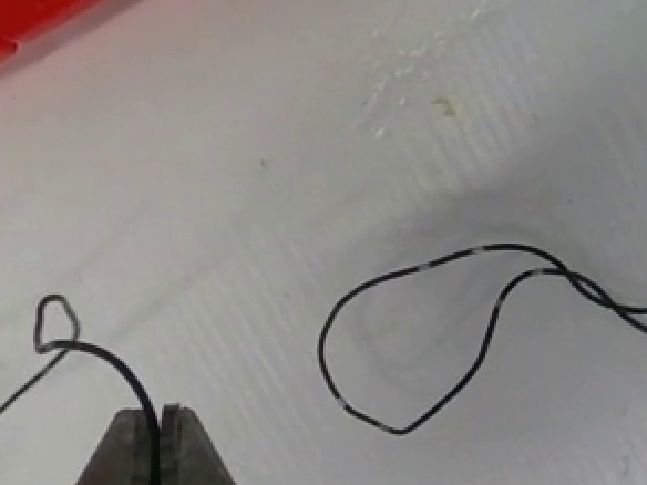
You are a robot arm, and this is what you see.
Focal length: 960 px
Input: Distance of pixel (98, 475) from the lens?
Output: 106mm
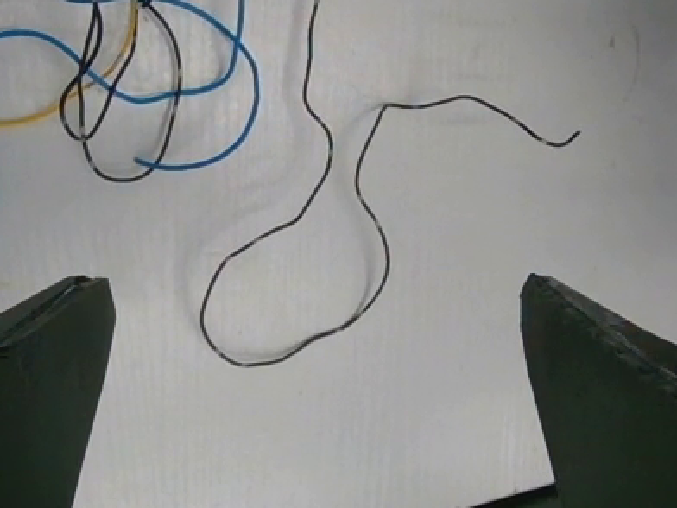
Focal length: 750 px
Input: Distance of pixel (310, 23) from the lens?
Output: 280mm
